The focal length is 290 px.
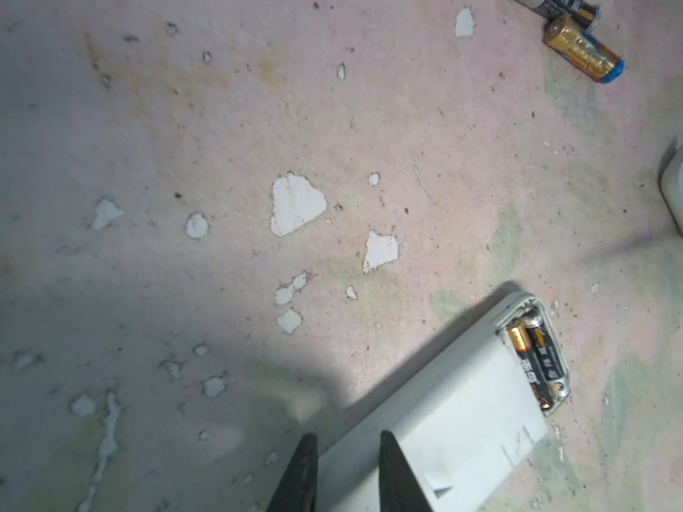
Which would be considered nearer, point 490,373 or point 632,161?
point 490,373

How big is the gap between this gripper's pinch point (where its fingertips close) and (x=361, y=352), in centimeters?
3.1

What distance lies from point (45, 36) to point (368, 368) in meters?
0.132

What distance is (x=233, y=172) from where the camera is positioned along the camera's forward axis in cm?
9.5

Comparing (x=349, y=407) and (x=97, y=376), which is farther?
(x=349, y=407)

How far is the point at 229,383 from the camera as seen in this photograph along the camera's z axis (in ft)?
0.304

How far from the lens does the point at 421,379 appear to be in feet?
0.356

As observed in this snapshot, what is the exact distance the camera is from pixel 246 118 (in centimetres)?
9.6

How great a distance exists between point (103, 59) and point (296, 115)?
0.053 meters

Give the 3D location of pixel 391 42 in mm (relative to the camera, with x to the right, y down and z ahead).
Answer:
(19, -74, 114)

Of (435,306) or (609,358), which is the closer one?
(435,306)

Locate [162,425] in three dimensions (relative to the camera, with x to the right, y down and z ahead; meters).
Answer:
(-0.056, 0.050, 0.086)

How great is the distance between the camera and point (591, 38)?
13.5 centimetres

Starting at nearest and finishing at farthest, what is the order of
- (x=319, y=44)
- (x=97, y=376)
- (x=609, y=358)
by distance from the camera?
(x=97, y=376)
(x=319, y=44)
(x=609, y=358)

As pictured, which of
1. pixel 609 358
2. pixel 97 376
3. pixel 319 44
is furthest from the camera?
pixel 609 358

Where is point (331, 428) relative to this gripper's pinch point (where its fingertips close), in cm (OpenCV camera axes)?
(-0.4, 0.2, 1.4)

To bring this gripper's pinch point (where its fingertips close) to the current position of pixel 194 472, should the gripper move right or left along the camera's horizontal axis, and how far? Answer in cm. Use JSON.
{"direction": "left", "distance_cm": 4.8}

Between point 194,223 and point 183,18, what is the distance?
0.185 feet

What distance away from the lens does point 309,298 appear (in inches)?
4.00

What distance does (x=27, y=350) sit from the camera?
7.7 centimetres

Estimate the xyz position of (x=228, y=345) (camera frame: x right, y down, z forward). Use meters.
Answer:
(-0.037, 0.028, 0.093)

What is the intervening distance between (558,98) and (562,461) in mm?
174

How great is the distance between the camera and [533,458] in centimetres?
13.8

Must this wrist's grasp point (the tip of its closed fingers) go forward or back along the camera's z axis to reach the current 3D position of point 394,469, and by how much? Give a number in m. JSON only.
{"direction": "back", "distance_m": 0.018}

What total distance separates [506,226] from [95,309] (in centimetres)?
15.6

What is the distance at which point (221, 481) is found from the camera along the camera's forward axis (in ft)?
0.299

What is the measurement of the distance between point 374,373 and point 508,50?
14.2 centimetres
